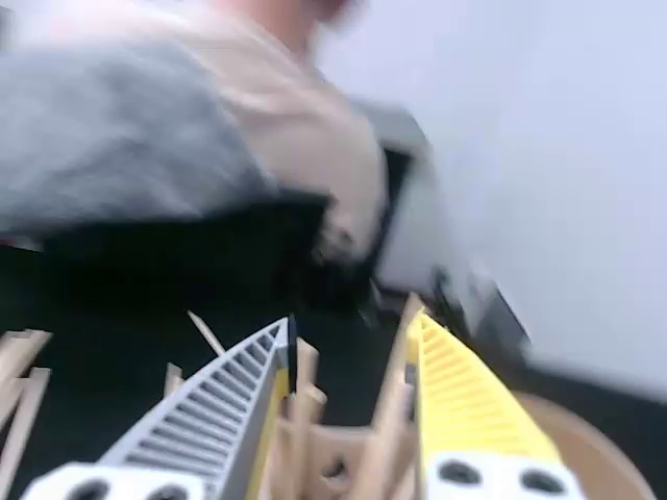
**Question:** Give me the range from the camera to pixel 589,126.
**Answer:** 103.9 centimeters

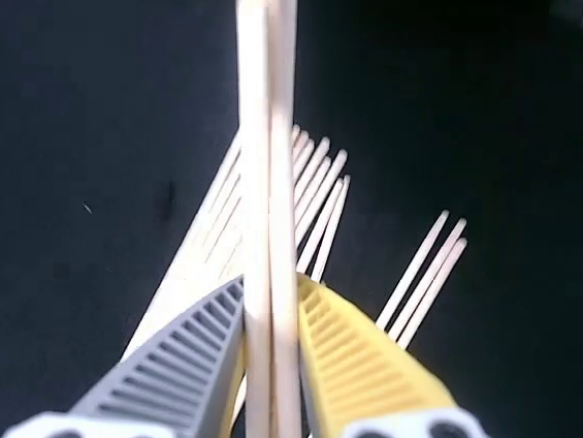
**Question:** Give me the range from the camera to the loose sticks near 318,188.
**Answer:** 28.4 centimeters

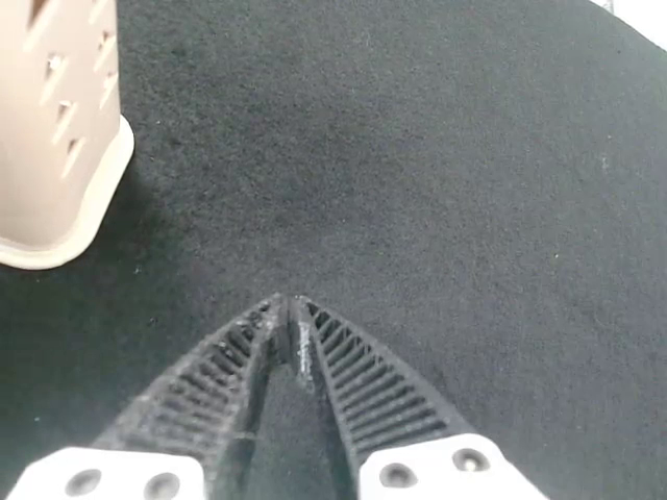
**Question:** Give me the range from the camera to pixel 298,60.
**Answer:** 23.7 centimeters

